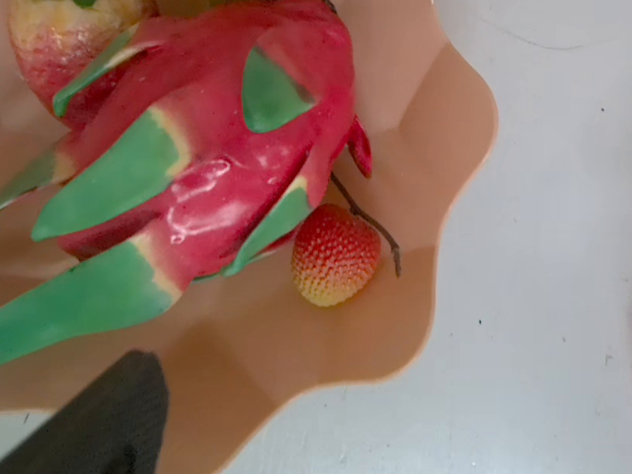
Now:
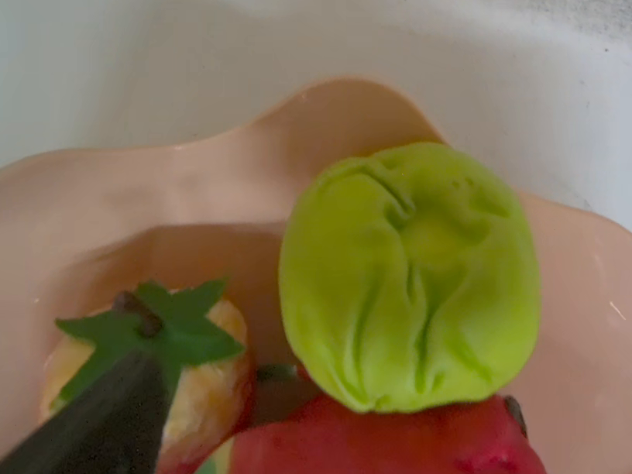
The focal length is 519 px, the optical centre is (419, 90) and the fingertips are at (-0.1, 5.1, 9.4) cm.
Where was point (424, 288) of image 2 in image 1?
out of view
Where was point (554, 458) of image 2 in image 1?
[376, 78]
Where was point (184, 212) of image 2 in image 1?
out of view
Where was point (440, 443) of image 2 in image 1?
[272, 3]
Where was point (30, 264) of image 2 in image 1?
out of view
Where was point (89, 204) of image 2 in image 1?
out of view
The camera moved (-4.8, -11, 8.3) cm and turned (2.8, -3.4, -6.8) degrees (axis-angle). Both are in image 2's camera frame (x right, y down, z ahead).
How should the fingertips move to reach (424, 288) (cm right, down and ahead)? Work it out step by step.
In image 1: out of view, so can't triangulate
Estimated depth: about 11.5 cm
Right of the camera: about 0.1 cm
Down from the camera: about 4.1 cm
From the fingertips = (right, down, depth) - fingertips = (0.1, 4.1, 11.5) - (-0.1, 5.1, 9.4) = (0.2, -1.0, 2.1) cm
Between the fingers? no
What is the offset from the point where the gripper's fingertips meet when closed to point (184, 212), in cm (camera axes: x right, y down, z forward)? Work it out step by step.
In image 1: out of view, so can't triangulate
Estimated depth: about 16.3 cm
Right of the camera: about -7.4 cm
Down from the camera: about 3.6 cm
From the fingertips = (right, down, depth) - fingertips = (-7.4, 3.6, 16.3) - (-0.1, 5.1, 9.4) = (-7.3, -1.5, 6.9) cm
Between the fingers? no
